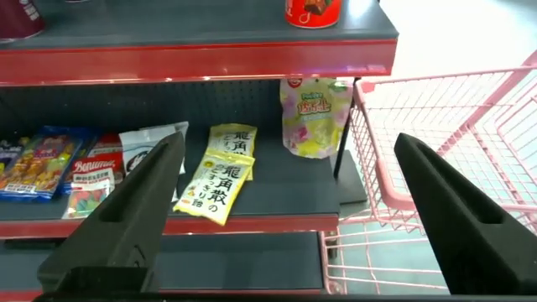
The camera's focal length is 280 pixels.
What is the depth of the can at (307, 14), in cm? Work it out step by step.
Actual size ≈ 6.1 cm
Edge pixels: (285, 14), (339, 14)
Size in the image = 339 - 285 = 54 px
Depth = focal length · actual size / size in the image = 280 · 6.1 / 54 = 31.6 cm
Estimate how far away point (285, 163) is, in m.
0.720
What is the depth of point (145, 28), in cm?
32.8
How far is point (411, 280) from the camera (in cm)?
101.4
